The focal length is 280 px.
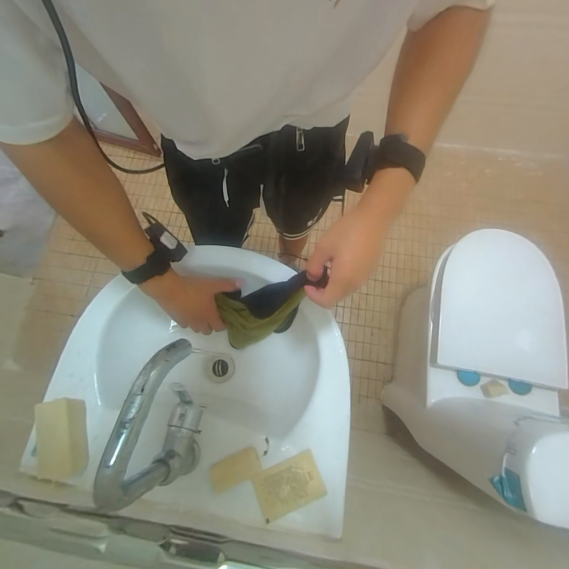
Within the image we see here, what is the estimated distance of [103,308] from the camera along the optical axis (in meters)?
0.505

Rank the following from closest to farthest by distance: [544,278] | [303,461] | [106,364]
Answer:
1. [303,461]
2. [106,364]
3. [544,278]

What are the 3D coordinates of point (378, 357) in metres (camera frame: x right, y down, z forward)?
(0.424, 0.331, 1.255)

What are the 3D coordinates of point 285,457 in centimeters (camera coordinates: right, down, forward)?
(0.2, 27.0, 43.1)

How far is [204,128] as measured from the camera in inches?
12.90

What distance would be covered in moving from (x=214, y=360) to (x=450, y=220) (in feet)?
4.751

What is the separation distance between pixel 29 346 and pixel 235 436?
4.919 ft

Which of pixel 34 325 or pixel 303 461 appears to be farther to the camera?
pixel 34 325

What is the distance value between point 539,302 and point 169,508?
1111 millimetres

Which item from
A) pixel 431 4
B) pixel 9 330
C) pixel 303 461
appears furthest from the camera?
pixel 9 330

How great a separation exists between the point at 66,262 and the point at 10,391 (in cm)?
65.7

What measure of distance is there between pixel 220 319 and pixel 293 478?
28.8 centimetres

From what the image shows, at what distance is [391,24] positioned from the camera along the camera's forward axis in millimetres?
262

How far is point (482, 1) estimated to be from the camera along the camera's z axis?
0.257m

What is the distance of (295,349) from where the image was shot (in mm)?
532

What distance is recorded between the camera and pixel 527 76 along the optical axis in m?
1.191

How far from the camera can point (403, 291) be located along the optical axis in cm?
131.0

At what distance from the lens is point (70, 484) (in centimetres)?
42.3

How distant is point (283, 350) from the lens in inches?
21.66

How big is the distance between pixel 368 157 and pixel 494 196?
158.4cm

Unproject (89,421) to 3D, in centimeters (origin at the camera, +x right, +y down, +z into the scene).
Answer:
(-32.2, 22.7, 45.7)

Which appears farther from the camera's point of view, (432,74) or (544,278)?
(544,278)

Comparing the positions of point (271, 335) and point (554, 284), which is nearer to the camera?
point (271, 335)
